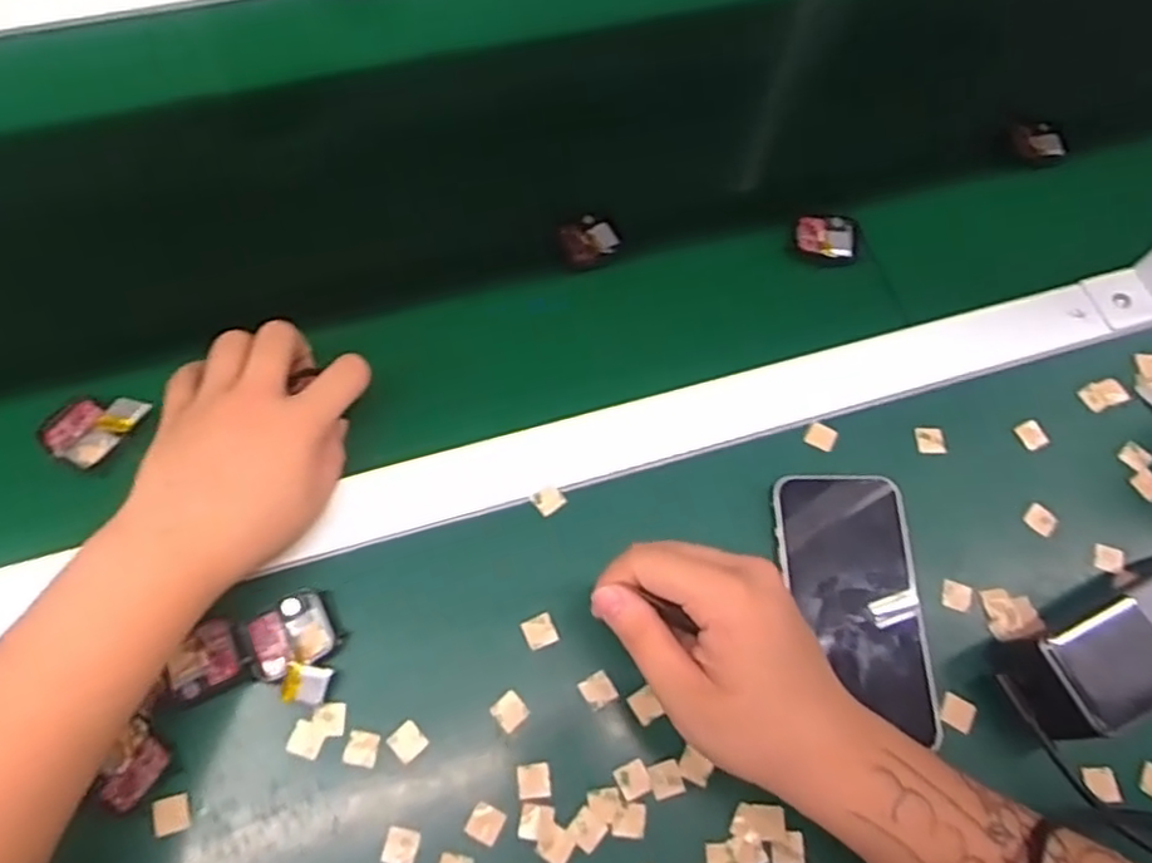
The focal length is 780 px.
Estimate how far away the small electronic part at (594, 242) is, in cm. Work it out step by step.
Opposite edges: (562, 253), (615, 228)
True size across the line of sight ≈ 3.8 cm
Apparent size = √((615 − 562)² + (253 − 228)²) = 59 px
Depth = focal length × true size ÷ apparent size = 780 × 3.8 ÷ 59 = 50.2 cm
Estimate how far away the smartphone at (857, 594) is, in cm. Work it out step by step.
Opposite edges: (876, 475), (922, 744)
True size across the line of sight ≈ 14.7 cm
Apparent size = √((922 − 876)² + (744 − 475)²) = 273 px
Depth = focal length × true size ÷ apparent size = 780 × 14.7 ÷ 273 = 42.0 cm
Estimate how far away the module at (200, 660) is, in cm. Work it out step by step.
Opposite edges: (165, 675), (240, 649)
True size across the line of sight ≈ 3.9 cm
Apparent size = √((240 − 165)² + (675 − 649)²) = 79 px
Depth = focal length × true size ÷ apparent size = 780 × 3.9 ÷ 79 = 38.5 cm
